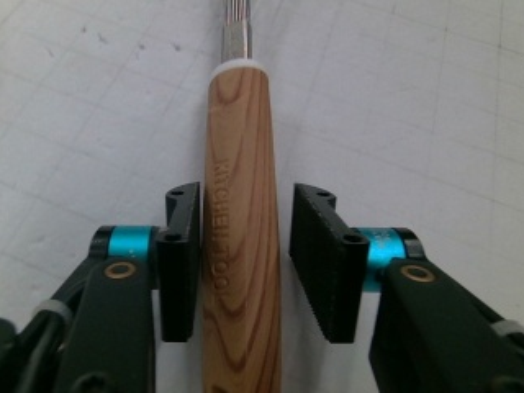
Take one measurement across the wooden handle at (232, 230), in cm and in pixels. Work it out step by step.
Real size: about 1.8 cm
Endpoints: (203, 230), (277, 230)
Apparent size = 277 - 203 = 74 px
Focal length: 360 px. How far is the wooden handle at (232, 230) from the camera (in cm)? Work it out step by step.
Depth = focal length * real size / apparent size = 360 * 1.8 / 74 = 8.8 cm
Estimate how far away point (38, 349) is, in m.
0.054
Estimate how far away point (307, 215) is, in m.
0.084
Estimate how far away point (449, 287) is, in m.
0.059
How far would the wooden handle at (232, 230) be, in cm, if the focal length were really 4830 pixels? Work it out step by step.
Depth = focal length * real size / apparent size = 4830 * 1.8 / 74 = 117.5 cm
